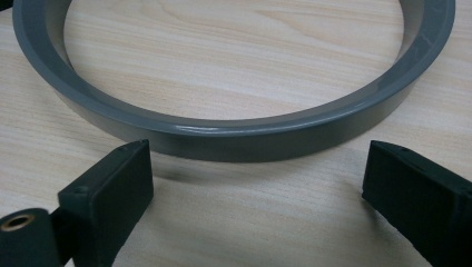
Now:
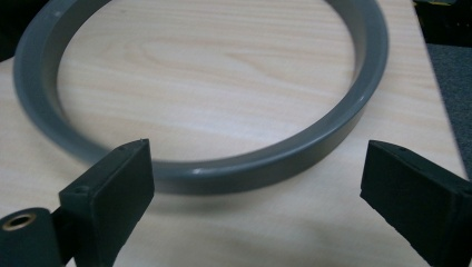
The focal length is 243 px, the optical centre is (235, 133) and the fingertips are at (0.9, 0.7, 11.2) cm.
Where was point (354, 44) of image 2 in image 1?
[401, 5]
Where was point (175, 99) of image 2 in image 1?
[199, 56]
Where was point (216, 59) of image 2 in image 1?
[245, 16]
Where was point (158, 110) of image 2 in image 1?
[181, 68]
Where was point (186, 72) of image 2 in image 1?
[211, 29]
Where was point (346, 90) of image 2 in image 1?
[398, 55]
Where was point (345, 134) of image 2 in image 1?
[398, 102]
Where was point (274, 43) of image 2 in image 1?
[311, 2]
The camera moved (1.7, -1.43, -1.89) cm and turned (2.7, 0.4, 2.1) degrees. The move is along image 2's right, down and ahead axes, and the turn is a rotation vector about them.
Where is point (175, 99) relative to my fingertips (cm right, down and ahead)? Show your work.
Same point in image 1: (199, 56)
Lens distortion: small
Corrected for the turn = (199, 56) rotated by (-2.7, -0.4, -2.1) degrees = (195, 70)
Disparity in y = 70 - 99 = -29 px
Pixels from centre = 70 - 133 = -63 px
Depth = (focal length * move down - pixels from centre * move ahead) / disparity = (243 * (-1.43) - (-63) * (-1.89)) / (-29) = (-347.49 - 119.07) / (-29) = -466.56 / (-29) = 16.1 cm
Right of the camera = (x - centre x) * depth / focal length = (175 - 235) * 16.1 / 243 = -4.0 cm
Down from the camera = (y - centre y) * depth / focal length = (99 - 133) * 16.1 / 243 = -2.3 cm
From the fingertips = (right, down, depth) - fingertips = (-4.0, -2.3, 16.1) - (0.9, 0.7, 11.2) = (-4.9, -3.0, 4.9) cm
If I closed now, would that point be between the fingertips? no
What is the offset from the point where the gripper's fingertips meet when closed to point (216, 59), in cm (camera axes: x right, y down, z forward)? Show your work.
Same point in image 1: (245, 16)
Lens distortion: small
Corrected for the turn = (245, 16) rotated by (-2.7, -0.4, -2.1) degrees = (239, 30)
Disparity in y = 30 - 59 = -29 px
Pixels from centre = 30 - 133 = -103 px
Depth = (focal length * move down - pixels from centre * move ahead) / disparity = (243 * (-1.43) - (-103) * (-1.89)) / (-29) = (-347.49 - 194.67) / (-29) = -542.16 / (-29) = 18.7 cm
Right of the camera = (x - centre x) * depth / focal length = (216 - 235) * 18.7 / 243 = -1.5 cm
Down from the camera = (y - centre y) * depth / focal length = (59 - 133) * 18.7 / 243 = -5.7 cm
From the fingertips = (right, down, depth) - fingertips = (-1.5, -5.7, 18.7) - (0.9, 0.7, 11.2) = (-2.4, -6.4, 7.5) cm
If I closed now, would that point be between the fingertips? no
